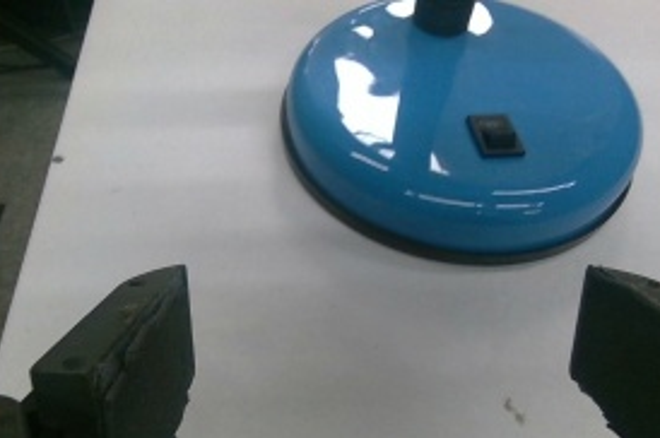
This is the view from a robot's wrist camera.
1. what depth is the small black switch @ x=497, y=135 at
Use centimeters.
Somewhere near 17.7 cm.
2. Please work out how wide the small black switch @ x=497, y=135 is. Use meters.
Approximately 0.014 m.
